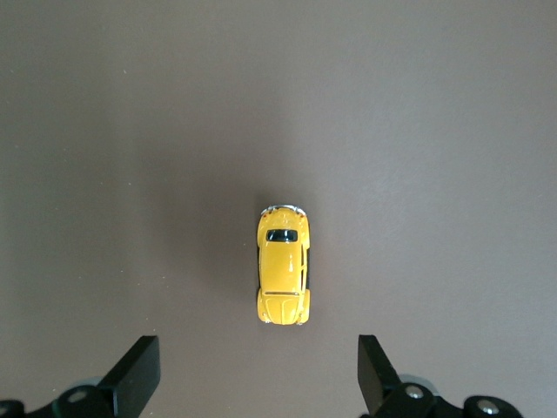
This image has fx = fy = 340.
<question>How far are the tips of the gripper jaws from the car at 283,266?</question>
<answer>Estimated at 11 centimetres.</answer>
